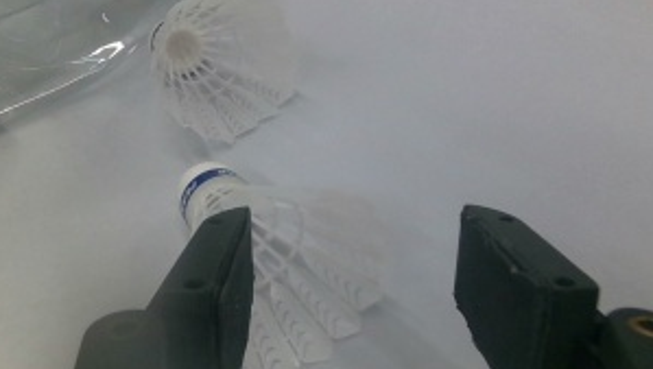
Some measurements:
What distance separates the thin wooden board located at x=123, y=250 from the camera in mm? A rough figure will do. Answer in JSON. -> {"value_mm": null}
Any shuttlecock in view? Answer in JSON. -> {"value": true}
